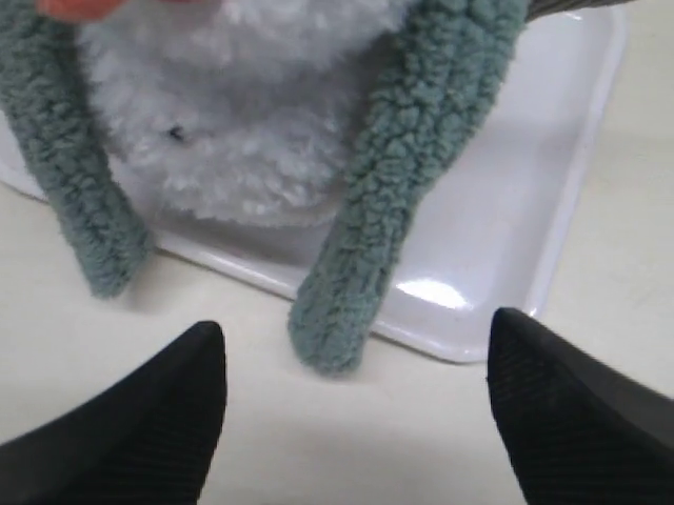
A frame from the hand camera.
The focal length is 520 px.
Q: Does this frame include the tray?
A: yes
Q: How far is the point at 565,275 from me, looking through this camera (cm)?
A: The camera is 22.6 centimetres from the point at 565,275.
